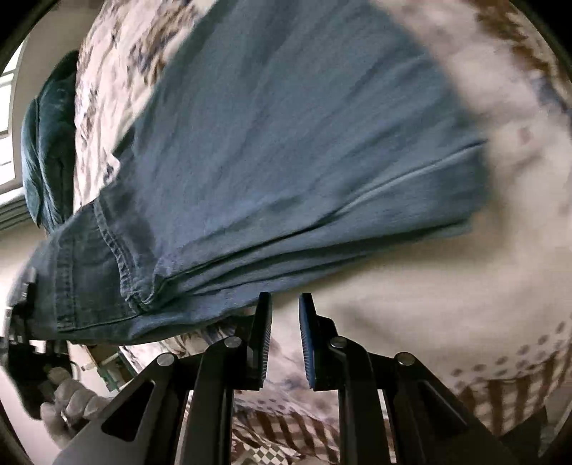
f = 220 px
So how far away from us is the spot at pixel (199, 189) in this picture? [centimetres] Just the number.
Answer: 15.1
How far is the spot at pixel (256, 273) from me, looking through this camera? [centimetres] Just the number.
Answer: 13.6
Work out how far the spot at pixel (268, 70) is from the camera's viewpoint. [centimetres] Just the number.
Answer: 10.7
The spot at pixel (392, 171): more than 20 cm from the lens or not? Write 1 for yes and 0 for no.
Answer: 0
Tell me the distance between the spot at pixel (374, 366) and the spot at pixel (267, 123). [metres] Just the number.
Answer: 0.134
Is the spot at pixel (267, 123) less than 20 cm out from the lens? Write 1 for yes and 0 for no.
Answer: 1
